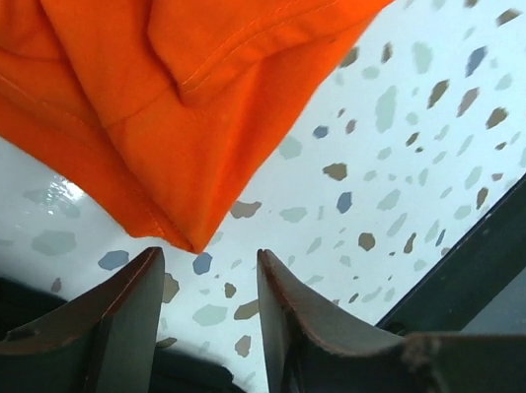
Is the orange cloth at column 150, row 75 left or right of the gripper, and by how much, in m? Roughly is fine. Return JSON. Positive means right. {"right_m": -0.02}
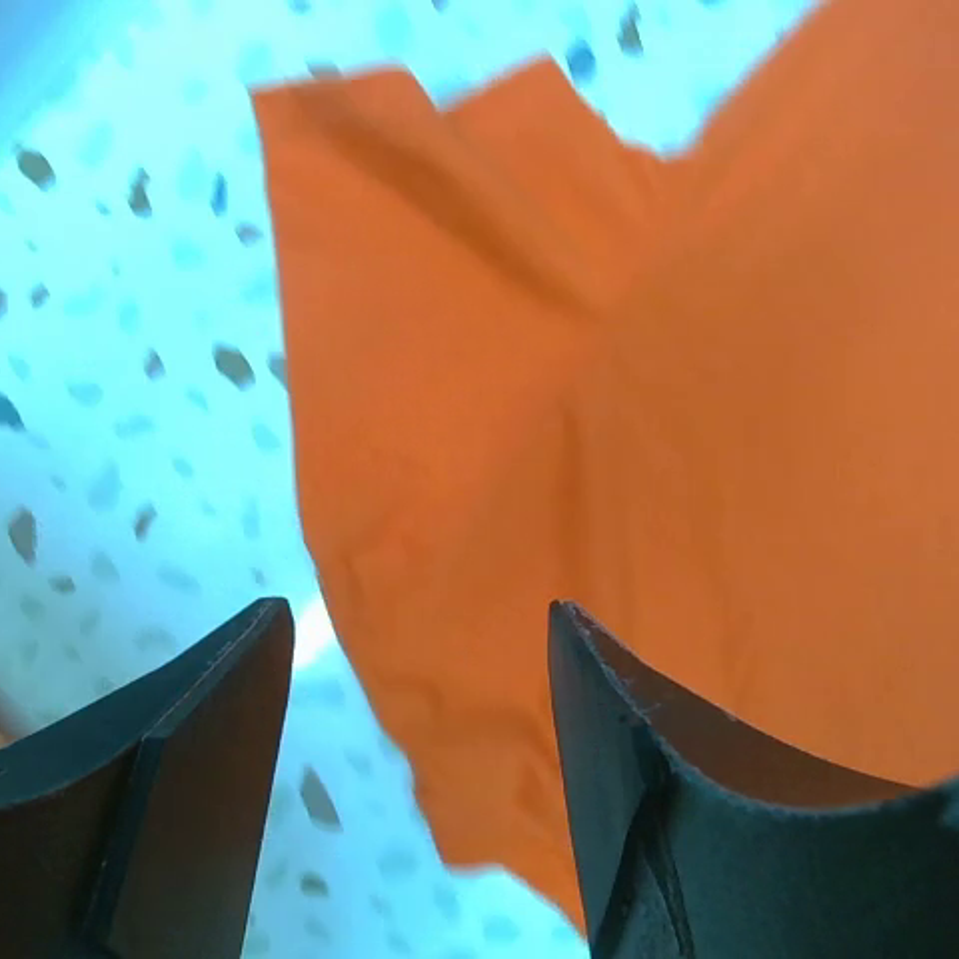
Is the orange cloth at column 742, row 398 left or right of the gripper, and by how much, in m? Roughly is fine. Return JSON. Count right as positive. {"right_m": 0.12}
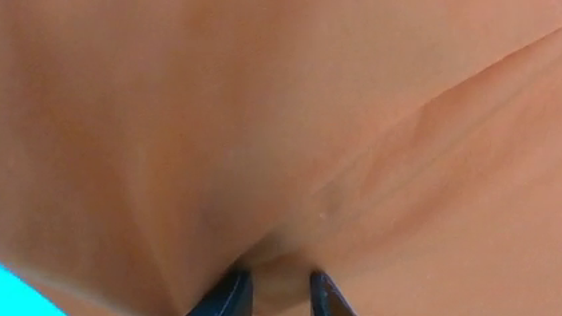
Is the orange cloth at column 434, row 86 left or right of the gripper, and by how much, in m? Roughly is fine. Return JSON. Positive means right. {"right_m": 0.04}
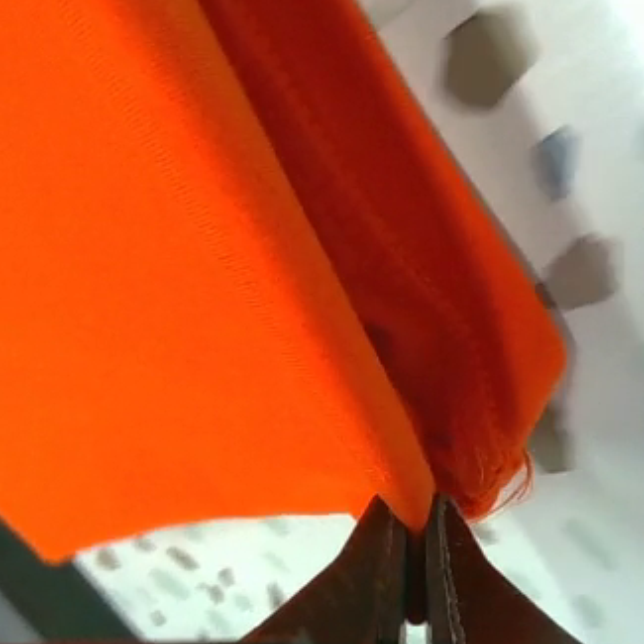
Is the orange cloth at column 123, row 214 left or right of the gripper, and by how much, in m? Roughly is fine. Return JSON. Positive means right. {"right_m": -0.06}
